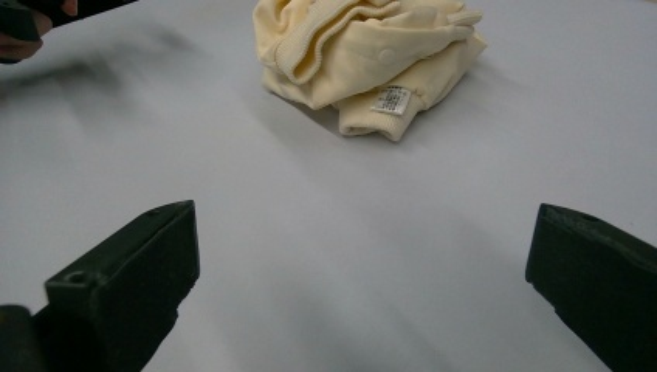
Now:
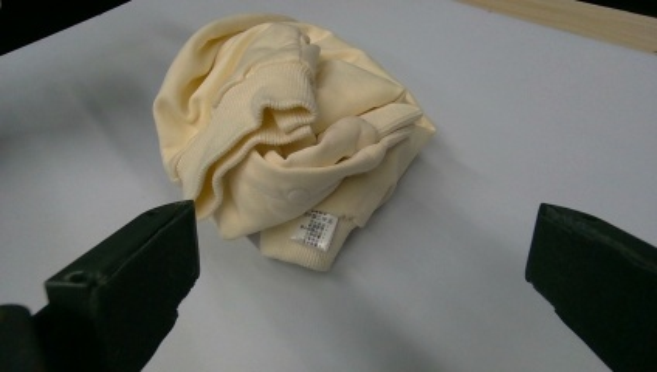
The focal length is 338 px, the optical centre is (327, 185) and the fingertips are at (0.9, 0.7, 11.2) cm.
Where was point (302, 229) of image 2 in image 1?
[381, 100]
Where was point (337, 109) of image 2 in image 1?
[416, 3]
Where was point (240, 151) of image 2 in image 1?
[343, 18]
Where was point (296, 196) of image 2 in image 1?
[386, 55]
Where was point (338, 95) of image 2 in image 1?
out of view
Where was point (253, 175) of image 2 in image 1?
[351, 38]
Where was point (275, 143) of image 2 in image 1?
[371, 14]
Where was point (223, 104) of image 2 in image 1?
out of view
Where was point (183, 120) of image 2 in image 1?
[276, 26]
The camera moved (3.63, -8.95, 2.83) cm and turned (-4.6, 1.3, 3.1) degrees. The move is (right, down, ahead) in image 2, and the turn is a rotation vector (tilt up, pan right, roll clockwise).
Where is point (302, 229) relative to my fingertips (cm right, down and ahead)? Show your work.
In image 1: (381, 100)
Lens distortion: small
With the camera's turn undone = (381, 100) rotated by (4.6, -1.3, -3.1) degrees = (369, 68)
Disparity in y = 68 - 229 = -161 px
Pixels from centre = 68 - 185 = -117 px
Depth = (focal length * move down - pixels from centre * move ahead) / disparity = (338 * (-8.95) - (-117) * 2.83) / (-161) = (-3025.1 - (-331.11)) / (-161) = -2693.99 / (-161) = 16.7 cm
Right of the camera = (x - centre x) * depth / focal length = (302 - 327) * 16.7 / 338 = -1.2 cm
Down from the camera = (y - centre y) * depth / focal length = (229 - 185) * 16.7 / 338 = 2.2 cm
From the fingertips = (right, down, depth) - fingertips = (-1.2, 2.2, 16.7) - (0.9, 0.7, 11.2) = (-2.1, 1.5, 5.5) cm
Would closing now pinch that exact spot? no
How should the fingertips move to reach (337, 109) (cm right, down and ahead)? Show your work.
In image 1: (416, 3)
Lens distortion: small
With the camera's turn undone = (416, 3) rotated by (4.6, -1.3, -3.1) degrees = (401, -37)
Disparity in y = -37 - 109 = -146 px
Pixels from centre = -37 - 185 = -222 px
Depth = (focal length * move down - pixels from centre * move ahead) / disparity = (338 * (-8.95) - (-222) * 2.83) / (-146) = (-3025.1 - (-628.26)) / (-146) = -2396.84 / (-146) = 16.4 cm
Right of the camera = (x - centre x) * depth / focal length = (337 - 327) * 16.4 / 338 = 0.5 cm
Down from the camera = (y - centre y) * depth / focal length = (109 - 185) * 16.4 / 338 = -3.7 cm
From the fingertips = (right, down, depth) - fingertips = (0.5, -3.7, 16.4) - (0.9, 0.7, 11.2) = (-0.4, -4.4, 5.2) cm
Would closing now pinch that exact spot? no
